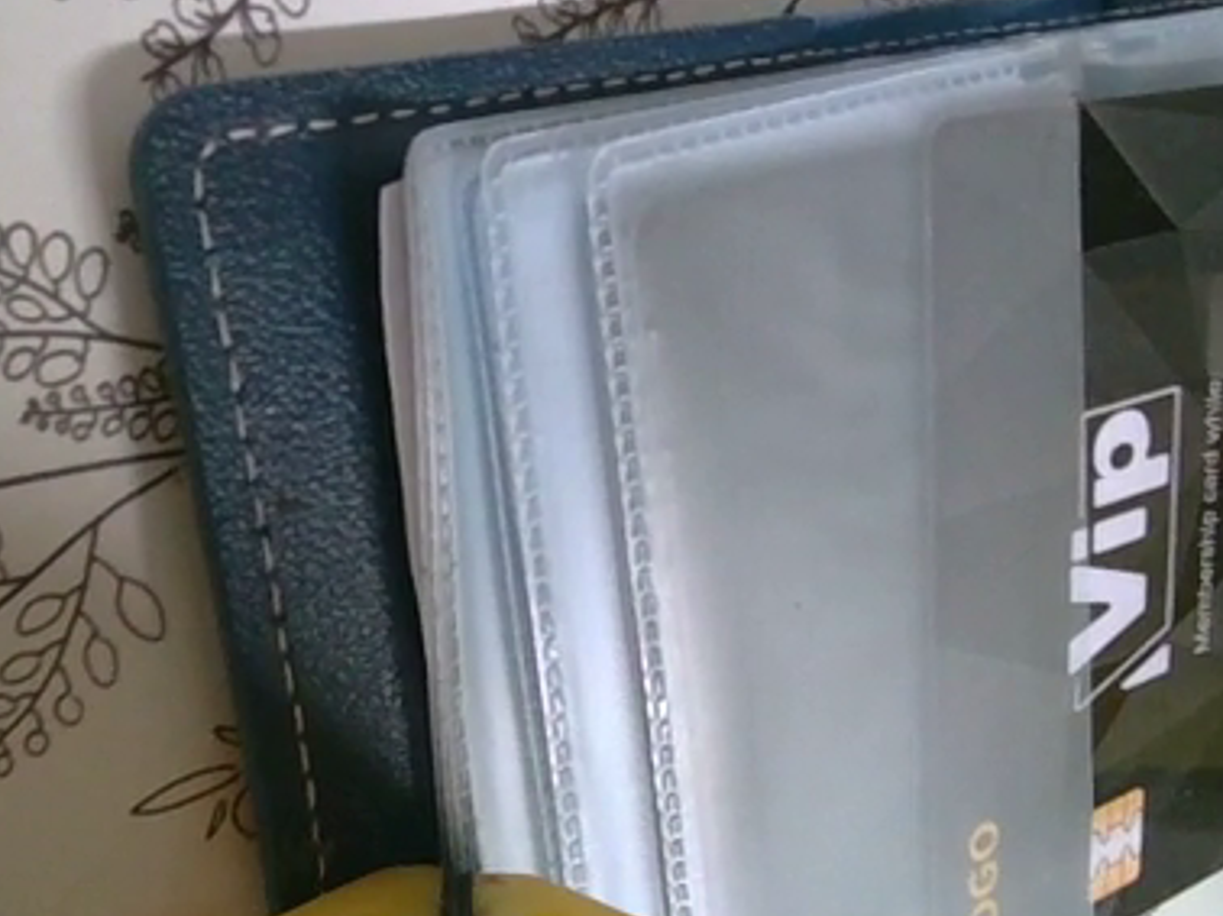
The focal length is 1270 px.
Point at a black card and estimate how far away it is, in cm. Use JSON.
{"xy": [1192, 166], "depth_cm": 11.7}
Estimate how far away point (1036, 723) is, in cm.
11.9
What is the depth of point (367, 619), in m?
0.09
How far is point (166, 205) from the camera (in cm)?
7.6
